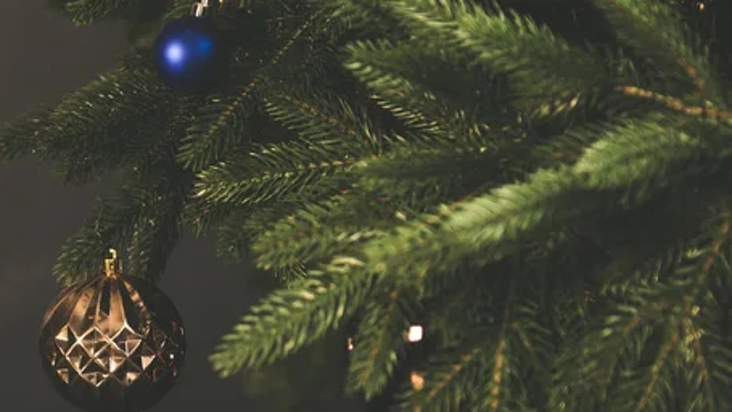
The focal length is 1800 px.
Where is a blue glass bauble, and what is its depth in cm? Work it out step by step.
Location: (189, 53)
Endpoints: (182, 18), (197, 90)
Size in pixels = √((197 − 182)² + (90 − 18)²) = 74 px
Actual size ≈ 3.9 cm
Depth = focal length × actual size ÷ size in pixels = 1800 × 3.9 ÷ 74 = 94.9 cm
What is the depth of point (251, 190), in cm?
94.6
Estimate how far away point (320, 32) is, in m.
0.992
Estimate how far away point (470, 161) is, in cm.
81.5
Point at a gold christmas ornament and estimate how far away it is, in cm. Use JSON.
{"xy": [113, 343], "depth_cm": 108.2}
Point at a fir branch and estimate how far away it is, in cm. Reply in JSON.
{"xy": [644, 404], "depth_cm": 78.7}
